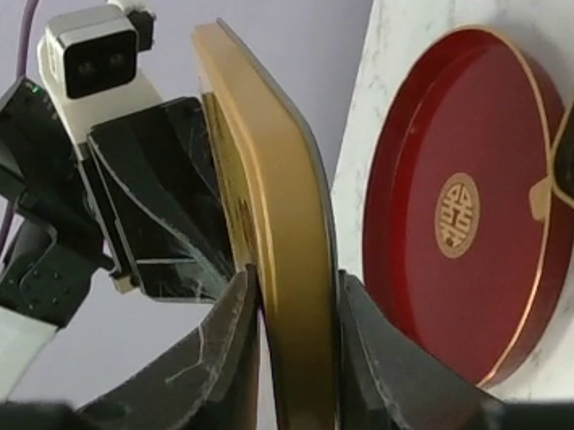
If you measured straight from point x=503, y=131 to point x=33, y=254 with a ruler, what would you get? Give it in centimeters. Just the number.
34.8
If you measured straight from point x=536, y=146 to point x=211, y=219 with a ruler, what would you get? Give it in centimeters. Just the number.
23.7
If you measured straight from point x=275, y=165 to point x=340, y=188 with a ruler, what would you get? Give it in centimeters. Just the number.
70.4
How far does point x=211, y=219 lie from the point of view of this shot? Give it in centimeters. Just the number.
32.7
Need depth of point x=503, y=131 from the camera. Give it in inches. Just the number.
18.4
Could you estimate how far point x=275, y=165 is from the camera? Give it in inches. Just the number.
4.7
